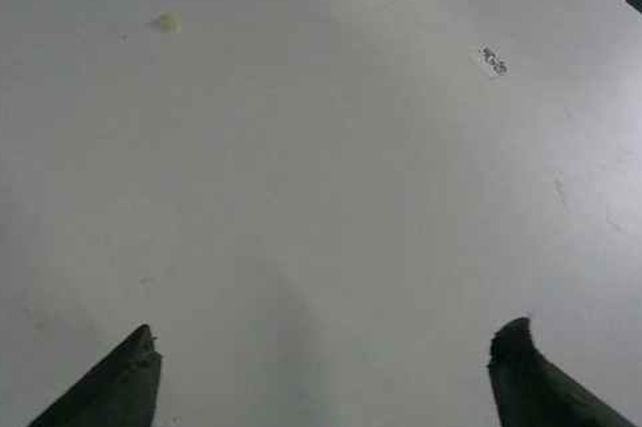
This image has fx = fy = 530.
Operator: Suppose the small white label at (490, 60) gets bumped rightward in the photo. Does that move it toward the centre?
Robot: no
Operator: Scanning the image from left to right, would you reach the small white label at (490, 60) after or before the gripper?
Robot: after
